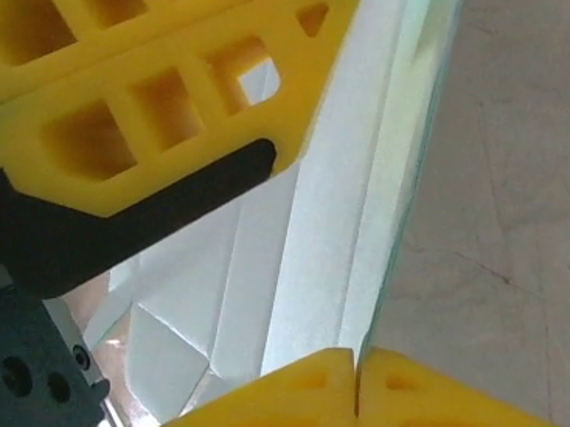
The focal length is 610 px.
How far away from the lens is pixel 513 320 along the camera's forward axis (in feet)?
0.638

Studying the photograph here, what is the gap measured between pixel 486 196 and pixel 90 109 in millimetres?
144

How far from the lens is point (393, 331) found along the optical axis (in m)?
0.239

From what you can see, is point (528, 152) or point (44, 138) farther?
point (528, 152)

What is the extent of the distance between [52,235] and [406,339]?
17.3cm

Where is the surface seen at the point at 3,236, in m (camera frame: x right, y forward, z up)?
(-0.037, 0.085, -0.003)

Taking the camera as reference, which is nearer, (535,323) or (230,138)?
(230,138)

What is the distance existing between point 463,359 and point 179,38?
6.48 inches

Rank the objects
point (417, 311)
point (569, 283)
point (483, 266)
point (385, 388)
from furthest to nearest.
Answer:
point (417, 311) > point (483, 266) > point (569, 283) > point (385, 388)

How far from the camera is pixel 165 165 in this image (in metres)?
0.088

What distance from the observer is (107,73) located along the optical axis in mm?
87

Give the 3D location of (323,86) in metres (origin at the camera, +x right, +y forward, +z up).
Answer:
(0.006, 0.094, 0.020)

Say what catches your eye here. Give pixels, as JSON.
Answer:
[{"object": "box", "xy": [401, 106]}]

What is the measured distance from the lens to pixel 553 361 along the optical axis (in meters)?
0.185

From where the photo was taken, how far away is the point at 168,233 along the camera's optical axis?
0.088 metres

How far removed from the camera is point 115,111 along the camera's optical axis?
8.7 cm

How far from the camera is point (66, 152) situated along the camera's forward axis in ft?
0.288

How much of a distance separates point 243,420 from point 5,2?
0.064 metres
